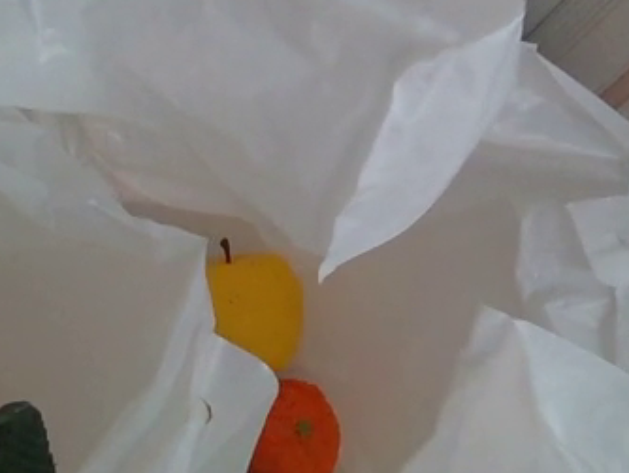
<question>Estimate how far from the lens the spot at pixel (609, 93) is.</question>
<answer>0.75 meters</answer>
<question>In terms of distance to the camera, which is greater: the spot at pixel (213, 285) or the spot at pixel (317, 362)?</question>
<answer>the spot at pixel (317, 362)</answer>
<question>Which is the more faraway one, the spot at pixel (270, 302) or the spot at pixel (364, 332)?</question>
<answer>the spot at pixel (364, 332)</answer>
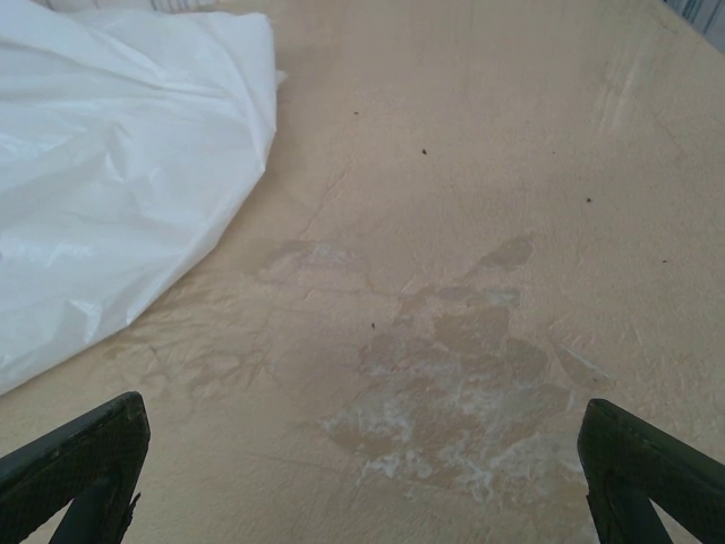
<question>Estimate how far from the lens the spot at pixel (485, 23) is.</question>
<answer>0.31 meters</answer>
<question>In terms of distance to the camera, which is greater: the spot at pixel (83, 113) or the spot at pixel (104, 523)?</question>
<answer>the spot at pixel (83, 113)</answer>
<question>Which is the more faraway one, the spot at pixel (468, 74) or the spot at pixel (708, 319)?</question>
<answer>the spot at pixel (468, 74)</answer>
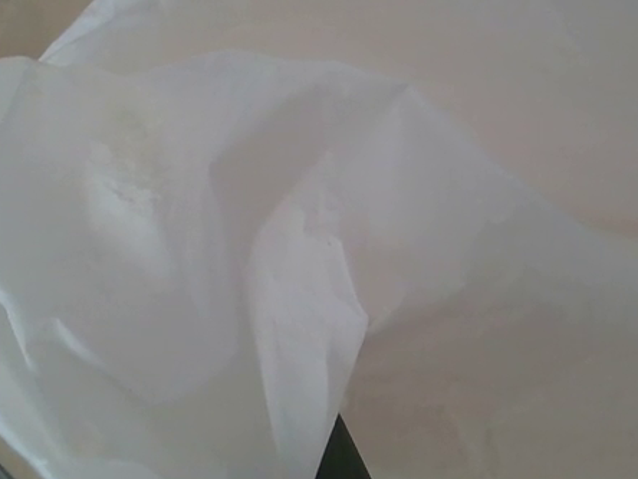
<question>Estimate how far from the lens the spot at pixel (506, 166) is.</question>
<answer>0.21 meters</answer>
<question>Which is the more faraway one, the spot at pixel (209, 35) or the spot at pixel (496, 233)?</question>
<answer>the spot at pixel (209, 35)</answer>
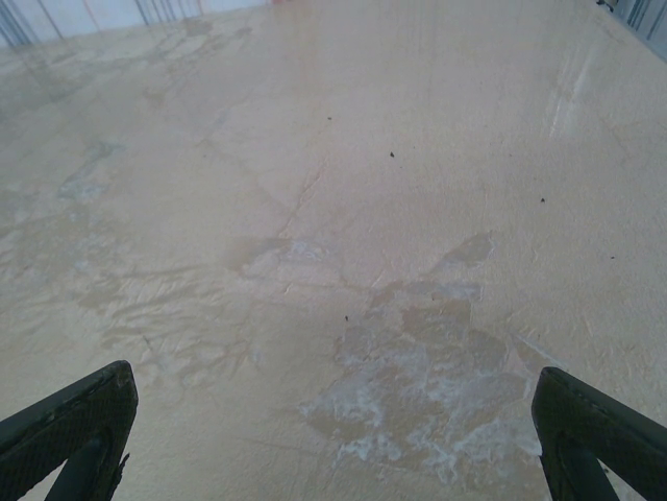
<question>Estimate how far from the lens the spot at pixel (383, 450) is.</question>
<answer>0.14 meters</answer>
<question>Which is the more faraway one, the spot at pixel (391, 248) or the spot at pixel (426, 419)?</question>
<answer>the spot at pixel (391, 248)</answer>
